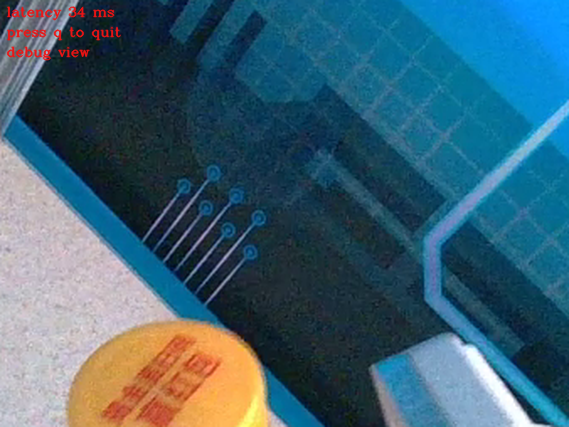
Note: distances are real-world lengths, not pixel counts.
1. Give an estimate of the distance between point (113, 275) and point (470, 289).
about 386 mm
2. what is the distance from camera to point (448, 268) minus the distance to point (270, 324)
about -101 mm
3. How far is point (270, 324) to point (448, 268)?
about 224 mm
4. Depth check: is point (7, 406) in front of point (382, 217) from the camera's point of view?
yes
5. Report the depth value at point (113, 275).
about 734 mm
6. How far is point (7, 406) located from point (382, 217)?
about 390 mm
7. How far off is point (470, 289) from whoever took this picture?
about 664 mm
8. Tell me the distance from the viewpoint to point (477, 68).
about 615 mm
